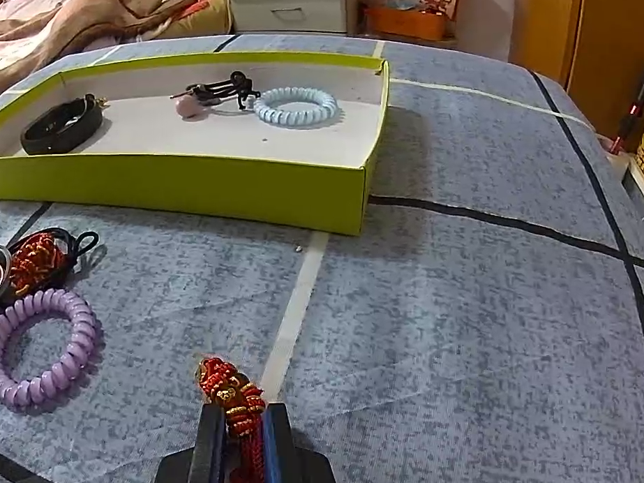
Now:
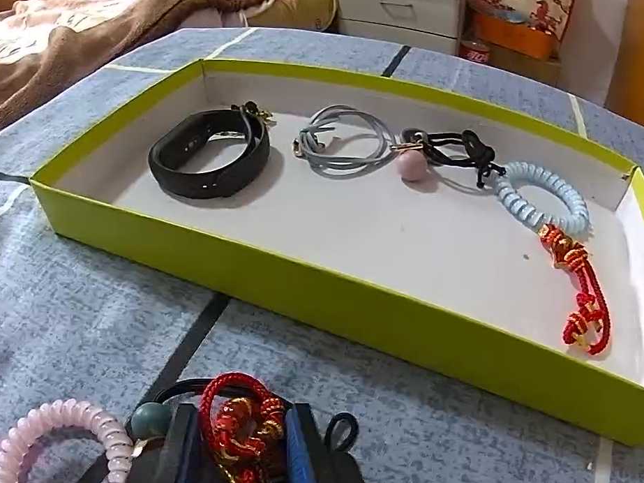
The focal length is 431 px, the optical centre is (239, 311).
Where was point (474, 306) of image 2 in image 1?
hidden
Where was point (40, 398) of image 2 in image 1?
out of view
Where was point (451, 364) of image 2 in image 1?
[169, 197]
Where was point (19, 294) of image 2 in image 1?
out of view
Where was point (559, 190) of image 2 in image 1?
[315, 98]
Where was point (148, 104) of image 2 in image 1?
[20, 107]
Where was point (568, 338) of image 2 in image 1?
hidden
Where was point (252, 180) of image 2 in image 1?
[81, 140]
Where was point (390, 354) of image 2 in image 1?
[137, 205]
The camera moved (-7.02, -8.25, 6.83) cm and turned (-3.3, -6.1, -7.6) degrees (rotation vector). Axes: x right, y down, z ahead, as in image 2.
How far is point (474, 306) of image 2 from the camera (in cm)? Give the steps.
Same point in image 1: hidden, so can't triangulate
Depth ≈ 14.3 cm
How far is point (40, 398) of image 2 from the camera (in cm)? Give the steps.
Same point in image 1: out of view, so can't triangulate
Depth ≈ 14.4 cm
